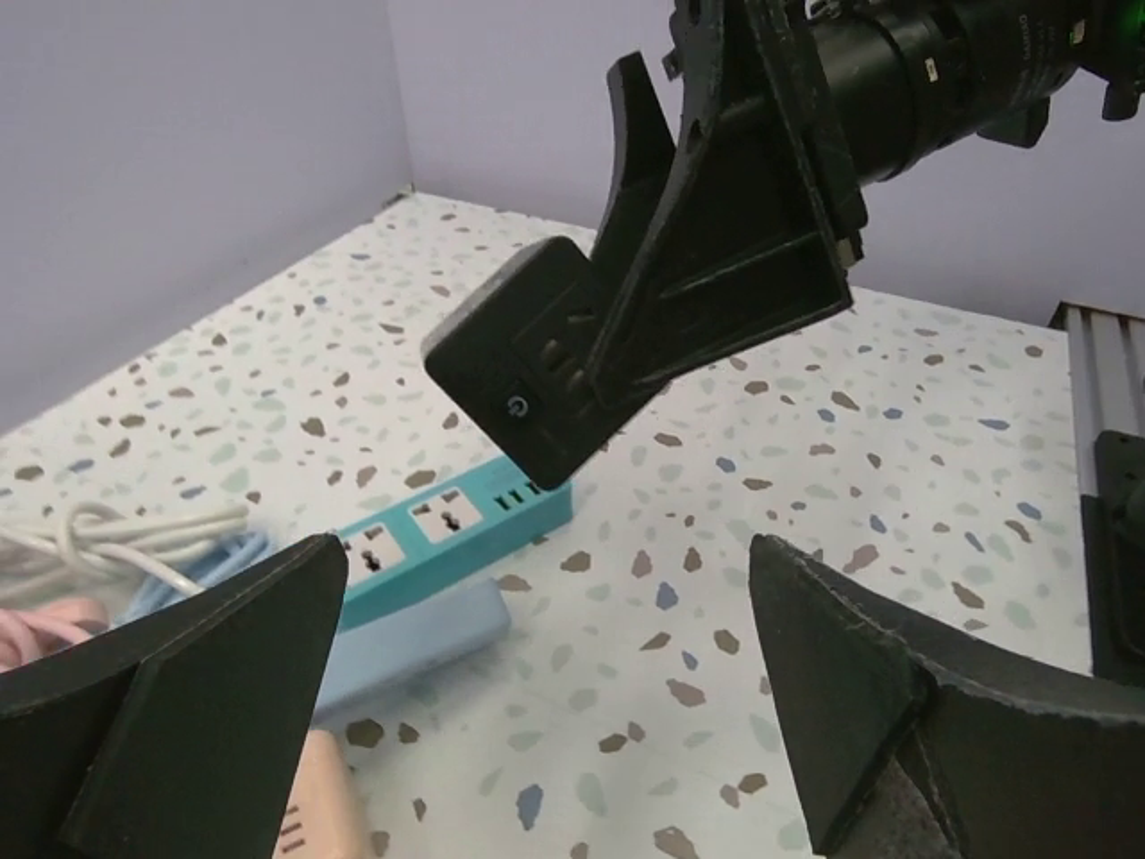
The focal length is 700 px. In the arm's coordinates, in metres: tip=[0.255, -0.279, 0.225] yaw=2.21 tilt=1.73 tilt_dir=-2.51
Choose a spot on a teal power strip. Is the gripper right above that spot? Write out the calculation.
Teal power strip: pixel (448, 532)
Where the gripper would land: below the picture
Error right in the picture ≈ -0.073 m
Error up in the picture ≈ 0.175 m
Picture right, in the arm's axes = (cos(yaw), sin(yaw)) = (cos(2.21), sin(2.21)) = (-0.597, 0.803)
Picture up, in the arm's axes = (-sin(yaw), cos(yaw)) = (-0.803, -0.597)
Move = error right × picture right + error up × picture up = -0.073 × (-0.597, 0.803) + 0.175 × (-0.803, -0.597) = (-0.097, -0.163) m
Goal = tip + move = (0.255, -0.279) + (-0.097, -0.163) = (0.158, -0.442) m
Length of the move = √((-0.097)² + (-0.163)²) = 0.190 m
Lined up (within 0.02 m)? 0.190 ≥ 0.02, so no
